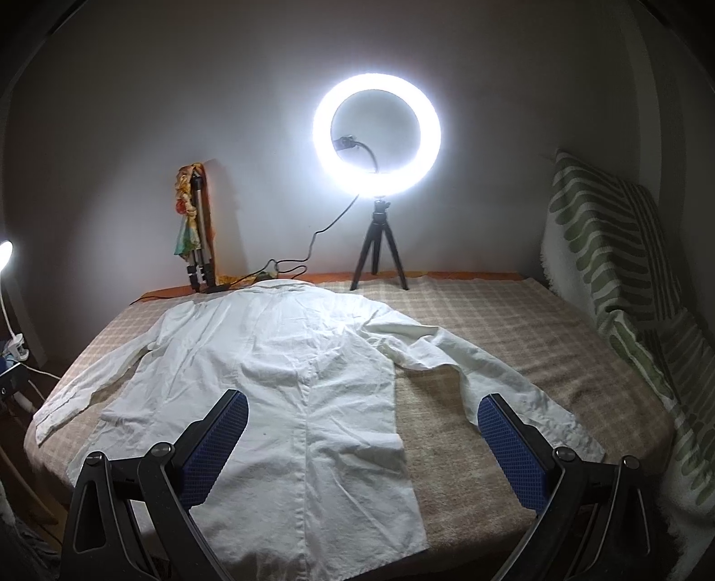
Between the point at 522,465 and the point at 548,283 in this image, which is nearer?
the point at 522,465

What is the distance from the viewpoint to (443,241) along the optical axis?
0.72 meters

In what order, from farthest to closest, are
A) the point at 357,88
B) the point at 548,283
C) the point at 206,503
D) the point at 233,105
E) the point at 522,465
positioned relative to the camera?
the point at 548,283, the point at 233,105, the point at 357,88, the point at 206,503, the point at 522,465

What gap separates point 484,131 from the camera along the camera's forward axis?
0.58 meters

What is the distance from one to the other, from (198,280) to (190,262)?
0.188 feet

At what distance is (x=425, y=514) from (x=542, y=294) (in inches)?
24.38

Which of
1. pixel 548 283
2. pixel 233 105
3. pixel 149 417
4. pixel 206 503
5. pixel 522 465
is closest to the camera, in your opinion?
pixel 522 465

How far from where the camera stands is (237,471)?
8.91 inches

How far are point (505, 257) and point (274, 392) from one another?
2.365 feet

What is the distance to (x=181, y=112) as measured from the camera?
0.52 m

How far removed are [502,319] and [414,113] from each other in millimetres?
438

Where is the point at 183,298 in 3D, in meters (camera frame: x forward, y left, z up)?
(0.636, 0.462, -0.013)

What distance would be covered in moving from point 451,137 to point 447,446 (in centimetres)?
66.7

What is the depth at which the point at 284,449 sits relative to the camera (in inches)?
10.26

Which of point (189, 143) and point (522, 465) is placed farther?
point (189, 143)

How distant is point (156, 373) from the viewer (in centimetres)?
36.7

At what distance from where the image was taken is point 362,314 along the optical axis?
525 millimetres

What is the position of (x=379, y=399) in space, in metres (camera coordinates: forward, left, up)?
(0.329, -0.028, -0.136)

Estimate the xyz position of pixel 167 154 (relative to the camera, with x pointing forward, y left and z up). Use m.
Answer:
(0.562, 0.514, 0.380)

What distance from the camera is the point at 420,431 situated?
28.9 cm

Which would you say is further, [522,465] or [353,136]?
[353,136]

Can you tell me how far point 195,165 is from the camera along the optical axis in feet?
1.82

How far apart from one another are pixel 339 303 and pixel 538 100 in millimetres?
798
